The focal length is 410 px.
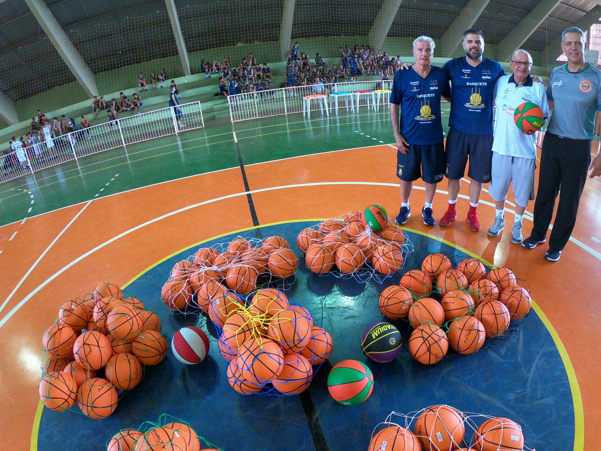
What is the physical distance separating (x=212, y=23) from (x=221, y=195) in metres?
19.3

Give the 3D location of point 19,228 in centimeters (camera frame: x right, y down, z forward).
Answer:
(-612, 7, 924)

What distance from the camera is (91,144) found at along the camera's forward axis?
17670 millimetres

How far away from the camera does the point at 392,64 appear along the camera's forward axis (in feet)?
80.1

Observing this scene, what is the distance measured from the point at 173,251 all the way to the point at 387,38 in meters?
27.0

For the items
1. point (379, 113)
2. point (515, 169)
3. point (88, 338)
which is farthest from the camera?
point (379, 113)

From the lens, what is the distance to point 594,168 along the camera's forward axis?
5.08 meters

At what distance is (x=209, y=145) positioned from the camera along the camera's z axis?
14.2 metres

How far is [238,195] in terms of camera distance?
8.91 m

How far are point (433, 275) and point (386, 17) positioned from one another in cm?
2477

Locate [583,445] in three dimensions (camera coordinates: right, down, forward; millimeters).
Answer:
(2374, 1840, 3216)

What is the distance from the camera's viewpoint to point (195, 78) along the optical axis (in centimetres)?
2466

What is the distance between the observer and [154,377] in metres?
4.46

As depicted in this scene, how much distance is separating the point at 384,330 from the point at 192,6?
23934 mm

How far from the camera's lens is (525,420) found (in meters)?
3.46

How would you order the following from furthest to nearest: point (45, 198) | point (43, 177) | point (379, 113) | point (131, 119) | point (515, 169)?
point (131, 119), point (379, 113), point (43, 177), point (45, 198), point (515, 169)

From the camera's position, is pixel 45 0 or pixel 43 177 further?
pixel 45 0

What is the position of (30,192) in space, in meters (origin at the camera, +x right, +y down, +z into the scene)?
(-7.78, -0.93, 12.25)

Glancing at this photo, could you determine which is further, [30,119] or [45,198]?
[30,119]

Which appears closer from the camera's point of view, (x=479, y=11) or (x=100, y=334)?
(x=100, y=334)

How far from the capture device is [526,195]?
5.74 metres

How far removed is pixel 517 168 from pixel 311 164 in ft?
18.6

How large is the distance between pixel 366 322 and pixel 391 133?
31.7 feet
